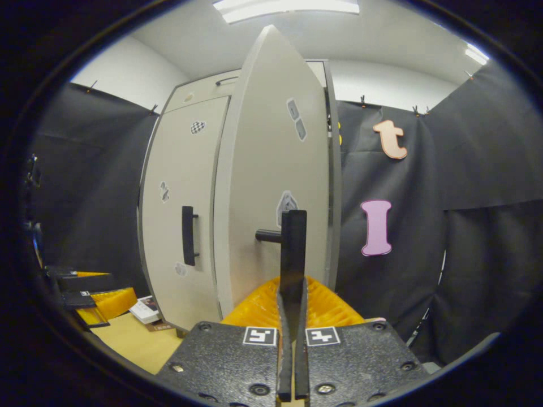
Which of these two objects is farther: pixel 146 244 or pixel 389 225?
pixel 389 225

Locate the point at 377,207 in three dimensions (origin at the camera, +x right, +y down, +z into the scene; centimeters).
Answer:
(52.5, 2.2, 78.8)

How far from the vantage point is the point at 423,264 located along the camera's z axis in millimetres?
679

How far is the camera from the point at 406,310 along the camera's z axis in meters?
0.673

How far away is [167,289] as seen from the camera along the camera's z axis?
0.417m

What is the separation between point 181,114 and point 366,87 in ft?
3.827

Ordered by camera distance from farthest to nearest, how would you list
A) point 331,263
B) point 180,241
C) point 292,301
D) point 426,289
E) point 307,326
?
point 426,289
point 180,241
point 331,263
point 292,301
point 307,326

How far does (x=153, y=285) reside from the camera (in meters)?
0.432

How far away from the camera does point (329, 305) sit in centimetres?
9.0

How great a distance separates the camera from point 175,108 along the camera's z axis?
1.465 ft

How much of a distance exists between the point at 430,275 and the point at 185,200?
122.7cm

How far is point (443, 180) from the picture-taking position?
652mm

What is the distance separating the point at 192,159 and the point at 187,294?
402 mm

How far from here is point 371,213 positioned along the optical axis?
0.794 m

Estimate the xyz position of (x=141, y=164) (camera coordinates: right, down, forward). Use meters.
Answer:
(-0.787, -0.267, 0.851)

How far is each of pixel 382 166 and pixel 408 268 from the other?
65.1cm

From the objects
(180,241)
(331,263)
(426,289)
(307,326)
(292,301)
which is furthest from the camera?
(426,289)

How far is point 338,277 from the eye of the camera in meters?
0.815

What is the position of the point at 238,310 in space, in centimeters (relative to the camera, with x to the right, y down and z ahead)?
(-2.2, 7.3, 9.1)

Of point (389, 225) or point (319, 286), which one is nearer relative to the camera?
point (319, 286)

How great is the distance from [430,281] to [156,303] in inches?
52.84

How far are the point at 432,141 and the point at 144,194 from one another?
4.624 ft

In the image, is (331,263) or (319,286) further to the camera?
(331,263)
